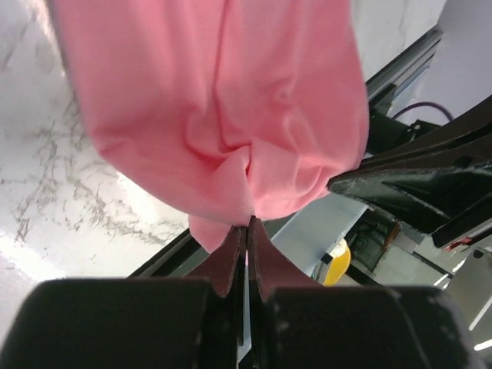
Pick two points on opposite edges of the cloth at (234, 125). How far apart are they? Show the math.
True span ≈ 16.7 cm
Edges: (86, 125), (367, 125)
Span in pixels = 367 - 86 = 281 px
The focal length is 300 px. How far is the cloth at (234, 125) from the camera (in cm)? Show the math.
Distance = focal length * true span / span in pixels = 300 * 16.7 / 281 = 17.8 cm
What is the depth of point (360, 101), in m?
0.200
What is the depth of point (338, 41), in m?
0.199
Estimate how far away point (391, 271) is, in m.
4.005
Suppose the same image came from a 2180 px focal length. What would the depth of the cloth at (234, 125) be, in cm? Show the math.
Distance = focal length * true span / span in pixels = 2180 * 16.7 / 281 = 129.6 cm
